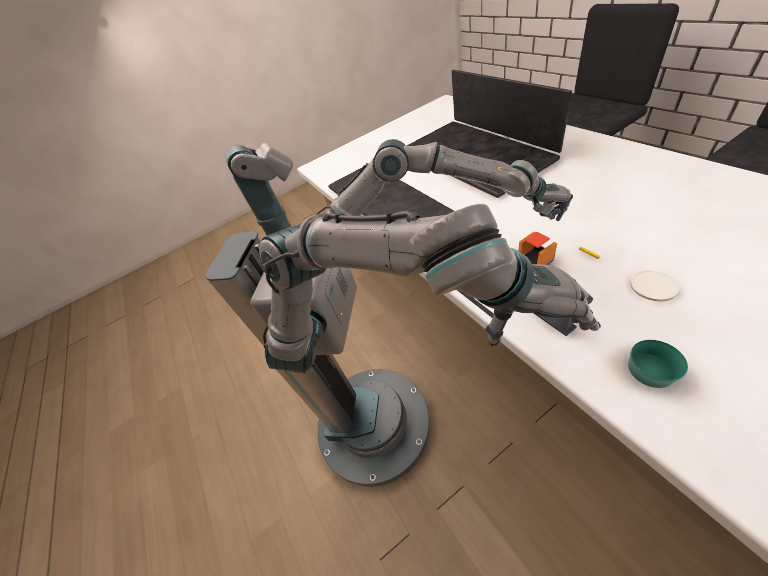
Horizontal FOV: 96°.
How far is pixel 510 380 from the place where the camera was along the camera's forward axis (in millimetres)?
1663

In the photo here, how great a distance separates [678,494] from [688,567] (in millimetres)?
220

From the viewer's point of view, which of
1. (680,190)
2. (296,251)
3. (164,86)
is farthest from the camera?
(164,86)

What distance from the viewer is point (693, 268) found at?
1.00 metres

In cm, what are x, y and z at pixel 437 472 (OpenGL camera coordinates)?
(22.8, -78.6, -146.1)

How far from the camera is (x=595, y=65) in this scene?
214.3 centimetres

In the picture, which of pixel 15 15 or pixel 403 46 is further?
pixel 403 46

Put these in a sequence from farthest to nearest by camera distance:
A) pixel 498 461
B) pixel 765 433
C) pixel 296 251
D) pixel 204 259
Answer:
1. pixel 204 259
2. pixel 498 461
3. pixel 765 433
4. pixel 296 251

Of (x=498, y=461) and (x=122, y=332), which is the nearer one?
(x=498, y=461)

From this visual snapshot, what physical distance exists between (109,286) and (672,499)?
3881 millimetres

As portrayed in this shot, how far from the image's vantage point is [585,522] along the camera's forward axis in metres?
1.25

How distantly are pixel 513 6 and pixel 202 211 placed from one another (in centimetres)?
323.2

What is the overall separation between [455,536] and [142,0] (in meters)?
3.45

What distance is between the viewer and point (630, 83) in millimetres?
2039

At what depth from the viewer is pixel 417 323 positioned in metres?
2.01

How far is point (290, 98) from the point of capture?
117.31 inches

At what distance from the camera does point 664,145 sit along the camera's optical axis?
2549mm

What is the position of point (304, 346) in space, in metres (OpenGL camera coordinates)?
(-0.166, -0.122, -0.715)

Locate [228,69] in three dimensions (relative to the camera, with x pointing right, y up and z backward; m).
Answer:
(-1.195, 1.679, -2.634)

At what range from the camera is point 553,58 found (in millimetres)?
2879

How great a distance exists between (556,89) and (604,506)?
160.0cm

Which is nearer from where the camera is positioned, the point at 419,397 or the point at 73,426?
the point at 419,397

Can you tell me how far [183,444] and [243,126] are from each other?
245.0cm
